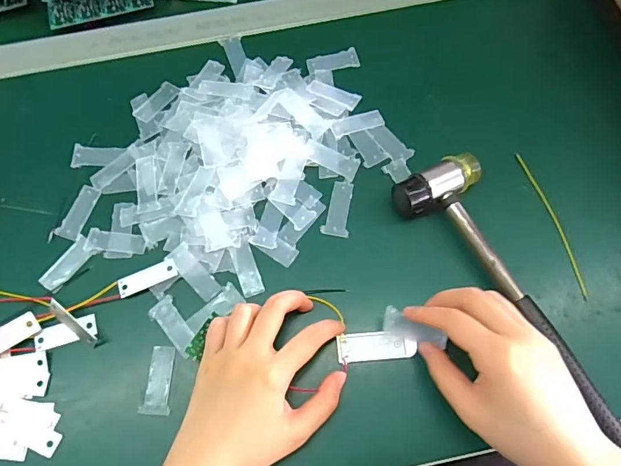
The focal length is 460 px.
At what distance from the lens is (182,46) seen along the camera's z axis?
440 mm

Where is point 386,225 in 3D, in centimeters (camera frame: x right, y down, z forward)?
(6.2, -0.6, 37.5)

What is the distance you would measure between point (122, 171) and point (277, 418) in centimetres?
24.2

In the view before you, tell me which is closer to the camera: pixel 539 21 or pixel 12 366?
pixel 12 366

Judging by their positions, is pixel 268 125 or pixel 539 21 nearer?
pixel 268 125

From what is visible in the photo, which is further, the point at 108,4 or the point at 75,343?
the point at 108,4

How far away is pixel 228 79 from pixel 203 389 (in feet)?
0.891

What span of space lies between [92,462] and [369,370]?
205 mm

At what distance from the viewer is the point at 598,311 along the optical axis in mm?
346

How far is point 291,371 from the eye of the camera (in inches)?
11.88

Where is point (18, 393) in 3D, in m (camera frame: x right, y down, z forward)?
(-0.212, 0.116, 0.333)

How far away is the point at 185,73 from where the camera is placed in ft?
1.393

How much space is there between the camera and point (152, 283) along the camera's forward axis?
35.7cm

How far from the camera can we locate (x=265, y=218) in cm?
37.6

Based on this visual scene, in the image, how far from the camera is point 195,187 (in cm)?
37.4

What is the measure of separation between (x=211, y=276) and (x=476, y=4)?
0.384m

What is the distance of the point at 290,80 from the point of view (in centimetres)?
41.7

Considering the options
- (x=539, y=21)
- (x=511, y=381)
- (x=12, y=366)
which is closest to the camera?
(x=511, y=381)

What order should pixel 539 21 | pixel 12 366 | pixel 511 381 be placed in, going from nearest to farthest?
pixel 511 381, pixel 12 366, pixel 539 21

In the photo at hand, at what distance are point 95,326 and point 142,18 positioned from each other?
1.026ft

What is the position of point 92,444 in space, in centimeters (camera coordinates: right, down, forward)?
(-15.5, 15.0, 32.4)

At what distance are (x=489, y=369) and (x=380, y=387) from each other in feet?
0.323

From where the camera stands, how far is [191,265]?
14.20 inches
